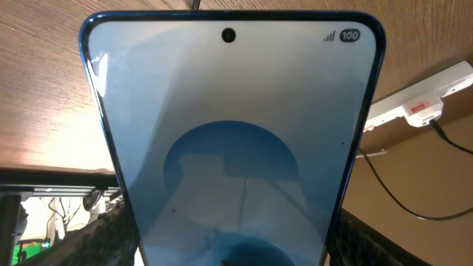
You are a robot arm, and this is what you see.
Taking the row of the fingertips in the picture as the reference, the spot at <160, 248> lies below it.
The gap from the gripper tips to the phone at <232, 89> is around 5.5 centimetres.
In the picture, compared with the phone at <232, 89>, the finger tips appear lower.
